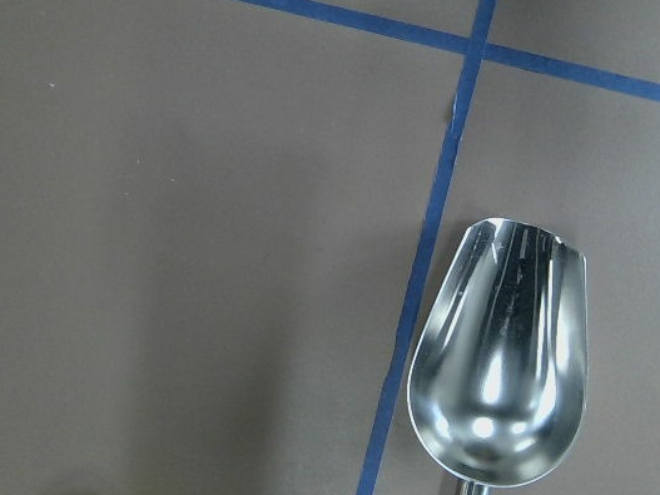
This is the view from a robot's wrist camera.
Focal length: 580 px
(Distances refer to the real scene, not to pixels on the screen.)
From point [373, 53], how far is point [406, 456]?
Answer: 24.5 cm.
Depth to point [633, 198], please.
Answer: 33.9 cm.
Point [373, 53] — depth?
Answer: 34.5 cm.
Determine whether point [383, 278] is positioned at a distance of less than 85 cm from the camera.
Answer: Yes.
